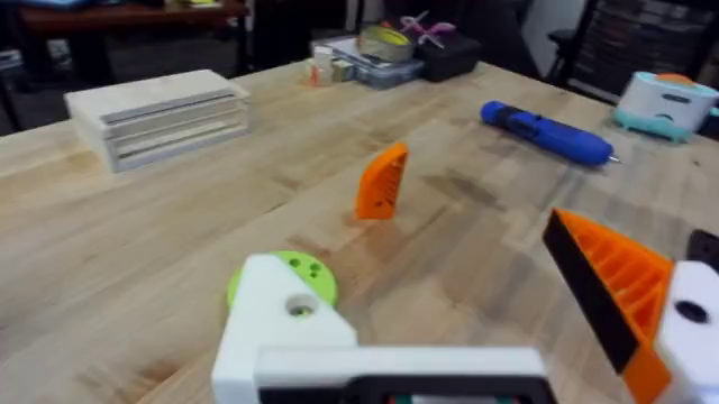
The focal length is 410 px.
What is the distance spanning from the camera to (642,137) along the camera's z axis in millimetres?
733

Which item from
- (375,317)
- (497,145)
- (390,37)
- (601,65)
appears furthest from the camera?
(601,65)

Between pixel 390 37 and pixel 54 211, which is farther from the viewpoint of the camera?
pixel 390 37

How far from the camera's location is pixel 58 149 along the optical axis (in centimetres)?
48.0

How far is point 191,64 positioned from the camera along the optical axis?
2.98 m

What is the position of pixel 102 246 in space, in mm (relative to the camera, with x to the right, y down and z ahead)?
(-230, 37, 371)

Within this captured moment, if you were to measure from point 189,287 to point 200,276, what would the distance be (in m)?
0.01

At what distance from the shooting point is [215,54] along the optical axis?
320.3 centimetres

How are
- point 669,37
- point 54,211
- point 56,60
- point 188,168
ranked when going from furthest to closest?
point 56,60 > point 669,37 > point 188,168 > point 54,211

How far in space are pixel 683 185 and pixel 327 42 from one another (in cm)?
65.9

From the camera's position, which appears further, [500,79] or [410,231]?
[500,79]

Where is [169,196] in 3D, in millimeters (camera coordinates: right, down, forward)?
(-201, -10, 438)

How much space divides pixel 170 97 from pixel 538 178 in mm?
495

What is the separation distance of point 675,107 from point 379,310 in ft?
2.22

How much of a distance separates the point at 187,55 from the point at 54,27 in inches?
83.49

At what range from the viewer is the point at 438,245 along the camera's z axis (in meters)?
0.43

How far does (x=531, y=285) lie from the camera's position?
1.313 feet

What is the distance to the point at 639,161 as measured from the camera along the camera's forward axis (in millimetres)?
653

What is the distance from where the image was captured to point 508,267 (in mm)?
417

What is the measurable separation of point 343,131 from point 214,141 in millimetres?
183

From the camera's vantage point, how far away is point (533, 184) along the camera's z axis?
553 mm

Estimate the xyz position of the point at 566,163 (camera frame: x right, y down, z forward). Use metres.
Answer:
(0.317, -0.065, 0.616)
